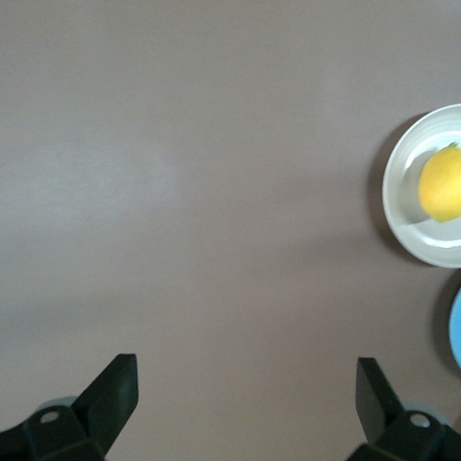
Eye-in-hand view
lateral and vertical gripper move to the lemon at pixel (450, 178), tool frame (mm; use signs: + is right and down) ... +208, -103
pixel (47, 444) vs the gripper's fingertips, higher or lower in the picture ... lower
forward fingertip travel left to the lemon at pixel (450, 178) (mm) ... 253
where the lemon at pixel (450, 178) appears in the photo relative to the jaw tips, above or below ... above
